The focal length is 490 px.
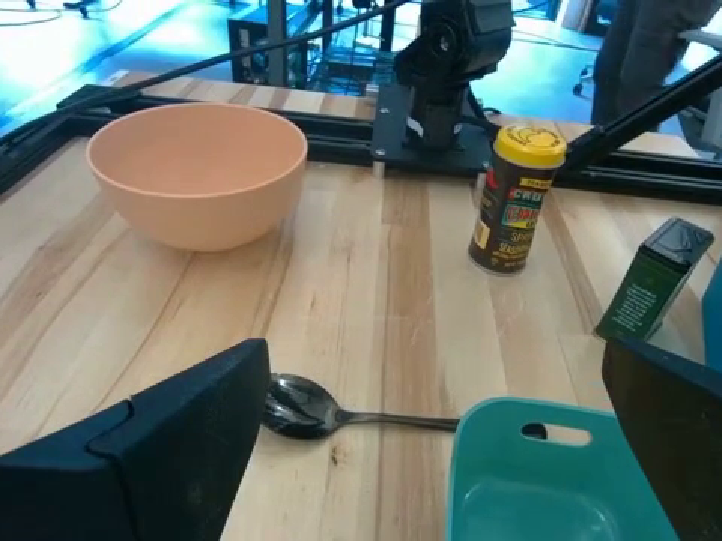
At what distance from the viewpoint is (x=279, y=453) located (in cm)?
26.1

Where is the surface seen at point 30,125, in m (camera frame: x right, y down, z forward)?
(-0.307, -0.135, 0.478)

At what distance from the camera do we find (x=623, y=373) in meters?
0.096

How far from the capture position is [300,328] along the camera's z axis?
33.0 cm

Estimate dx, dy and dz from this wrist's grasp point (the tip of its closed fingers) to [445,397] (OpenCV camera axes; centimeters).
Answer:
(3.3, 5.7, 18.4)

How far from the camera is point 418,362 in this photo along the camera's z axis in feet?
1.025

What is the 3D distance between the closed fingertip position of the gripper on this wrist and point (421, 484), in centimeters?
16.8

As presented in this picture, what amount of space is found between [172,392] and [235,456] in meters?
0.020

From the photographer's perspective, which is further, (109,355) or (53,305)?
(53,305)

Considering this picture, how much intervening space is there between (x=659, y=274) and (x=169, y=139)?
0.376 metres

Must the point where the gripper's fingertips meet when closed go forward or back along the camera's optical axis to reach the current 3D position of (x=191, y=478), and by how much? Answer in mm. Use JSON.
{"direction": "back", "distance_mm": 32}

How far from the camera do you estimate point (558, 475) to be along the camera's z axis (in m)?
0.238

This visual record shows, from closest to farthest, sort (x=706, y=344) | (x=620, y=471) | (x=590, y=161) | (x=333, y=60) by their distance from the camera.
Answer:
(x=620, y=471)
(x=706, y=344)
(x=590, y=161)
(x=333, y=60)

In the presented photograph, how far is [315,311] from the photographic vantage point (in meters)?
0.343

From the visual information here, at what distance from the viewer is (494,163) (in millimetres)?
350

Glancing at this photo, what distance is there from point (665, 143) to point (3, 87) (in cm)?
322.2

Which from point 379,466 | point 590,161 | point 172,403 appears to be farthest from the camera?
point 590,161

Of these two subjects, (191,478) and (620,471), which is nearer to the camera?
(191,478)

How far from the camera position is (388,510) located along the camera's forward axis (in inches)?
9.41

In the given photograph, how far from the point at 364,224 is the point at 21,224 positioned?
0.269 meters

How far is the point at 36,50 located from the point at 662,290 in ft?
12.870

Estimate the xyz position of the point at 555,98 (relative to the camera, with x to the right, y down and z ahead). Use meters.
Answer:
(1.206, -1.066, 2.928)

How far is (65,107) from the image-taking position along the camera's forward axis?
51.2 centimetres

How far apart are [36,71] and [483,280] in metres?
3.436

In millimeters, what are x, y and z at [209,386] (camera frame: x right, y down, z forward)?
(-24, 19, 81)

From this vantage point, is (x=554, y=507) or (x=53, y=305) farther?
(x=53, y=305)

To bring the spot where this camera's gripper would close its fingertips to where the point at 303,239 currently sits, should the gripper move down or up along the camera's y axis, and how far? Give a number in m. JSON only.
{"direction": "up", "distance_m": 0.045}
